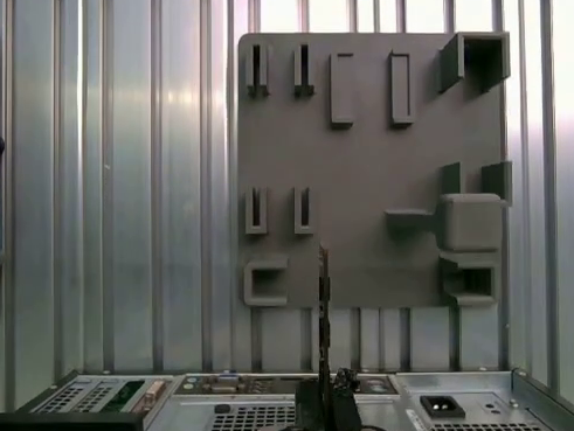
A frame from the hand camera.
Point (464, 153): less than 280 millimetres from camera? No.
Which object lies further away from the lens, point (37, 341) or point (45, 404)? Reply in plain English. Point (37, 341) lies farther out.
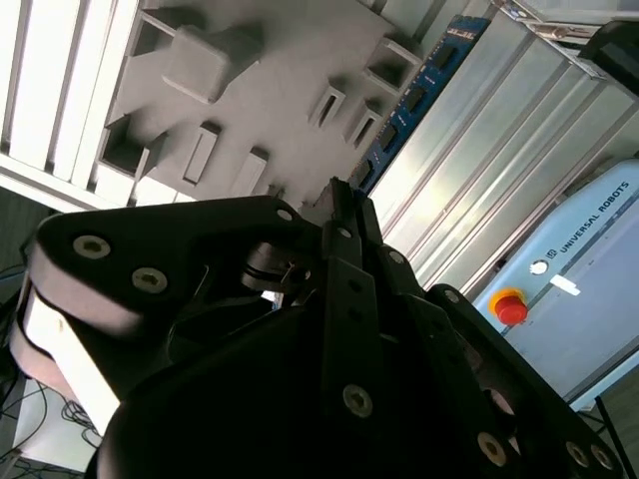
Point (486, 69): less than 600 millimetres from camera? Yes.
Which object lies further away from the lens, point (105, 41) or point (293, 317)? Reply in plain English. Point (105, 41) lies farther out.
